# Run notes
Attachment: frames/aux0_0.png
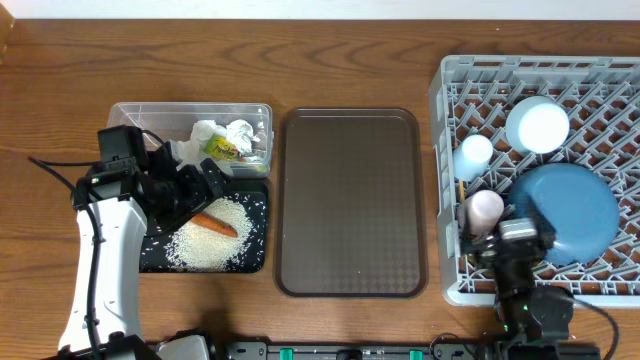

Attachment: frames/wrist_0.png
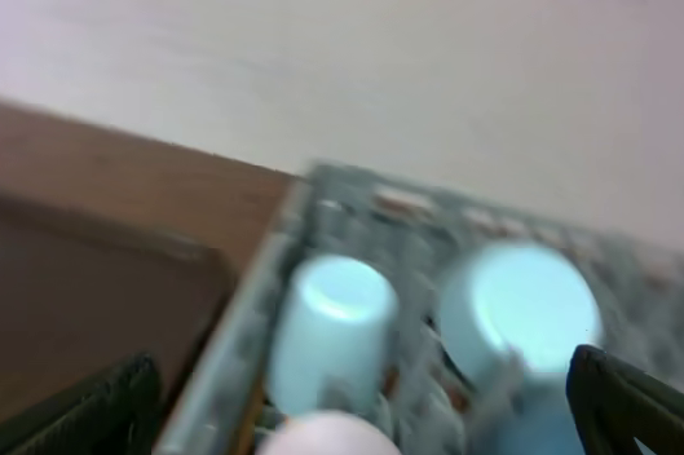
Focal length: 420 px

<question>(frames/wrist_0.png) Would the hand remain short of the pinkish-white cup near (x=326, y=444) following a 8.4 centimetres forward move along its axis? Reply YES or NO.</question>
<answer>NO</answer>
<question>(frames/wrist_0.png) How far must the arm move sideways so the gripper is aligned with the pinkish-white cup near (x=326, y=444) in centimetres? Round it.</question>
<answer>left by 1 centimetre</answer>
